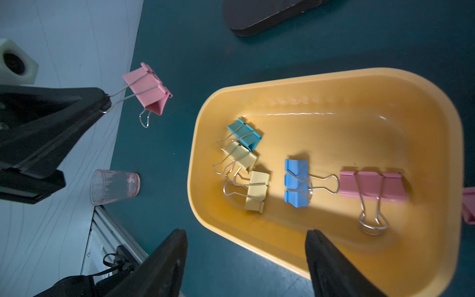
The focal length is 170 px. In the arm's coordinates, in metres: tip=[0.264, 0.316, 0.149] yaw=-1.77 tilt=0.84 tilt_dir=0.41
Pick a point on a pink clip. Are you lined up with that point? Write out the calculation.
Pink clip: at (370, 180)
Where the gripper would land, going straight down: (301, 209)
Gap right in the image ≈ 0.072 m
Gap up in the image ≈ 0.034 m
Image right, in the arm's axes = (cos(yaw), sin(yaw)) = (cos(-1.77), sin(-1.77)) = (-0.198, -0.980)
Image up, in the arm's axes = (-sin(yaw), cos(yaw)) = (0.980, -0.198)
Move = gap right × image right + gap up × image up = 0.072 × (-0.198, -0.980) + 0.034 × (0.980, -0.198) = (0.019, -0.077) m
Goal = tip + move = (0.264, 0.316) + (0.019, -0.077) = (0.283, 0.239) m
Length of the move = √(0.019² + (-0.077)²) = 0.079 m
Lined up (within 0.02 m)? 0.079 ≥ 0.02, so no
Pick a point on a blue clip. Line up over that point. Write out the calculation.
Blue clip: at (245, 133)
Where the gripper would land, going straight down: (301, 209)
Gap right in the image ≈ -0.072 m
Gap up in the image ≈ 0.097 m
Image right, in the arm's axes = (cos(yaw), sin(yaw)) = (cos(-1.77), sin(-1.77)) = (-0.198, -0.980)
Image up, in the arm's axes = (-sin(yaw), cos(yaw)) = (0.980, -0.198)
Move = gap right × image right + gap up × image up = -0.072 × (-0.198, -0.980) + 0.097 × (0.980, -0.198) = (0.109, 0.051) m
Goal = tip + move = (0.264, 0.316) + (0.109, 0.051) = (0.373, 0.367) m
Length of the move = √(0.109² + 0.051²) = 0.120 m
Lined up before moving (within 0.02 m)? 0.120 ≥ 0.02, so no
